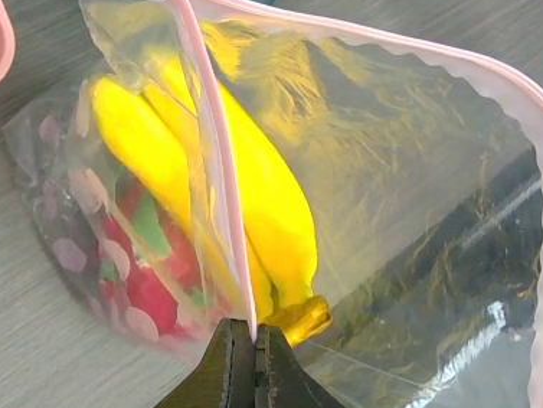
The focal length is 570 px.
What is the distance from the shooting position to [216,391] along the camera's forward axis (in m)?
0.094

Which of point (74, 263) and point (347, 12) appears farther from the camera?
point (347, 12)

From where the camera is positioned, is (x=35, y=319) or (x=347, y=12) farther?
(x=347, y=12)

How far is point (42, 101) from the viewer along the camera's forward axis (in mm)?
385

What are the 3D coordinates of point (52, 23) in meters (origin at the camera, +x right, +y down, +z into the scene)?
(-0.146, -0.120, 0.388)

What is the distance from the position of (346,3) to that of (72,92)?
25.8 cm

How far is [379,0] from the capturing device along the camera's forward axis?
1.767 feet

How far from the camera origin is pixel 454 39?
594 millimetres

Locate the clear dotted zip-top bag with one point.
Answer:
(424,170)

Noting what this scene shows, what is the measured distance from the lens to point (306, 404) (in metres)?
0.088

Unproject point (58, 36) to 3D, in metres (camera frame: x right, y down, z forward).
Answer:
(-0.144, -0.112, 0.390)

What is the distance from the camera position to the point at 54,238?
387 mm

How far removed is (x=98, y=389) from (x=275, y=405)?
0.365m

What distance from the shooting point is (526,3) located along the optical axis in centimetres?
65.2

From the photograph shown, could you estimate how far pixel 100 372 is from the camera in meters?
0.410

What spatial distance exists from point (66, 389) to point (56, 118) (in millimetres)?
192

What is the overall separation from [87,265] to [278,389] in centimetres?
32.0
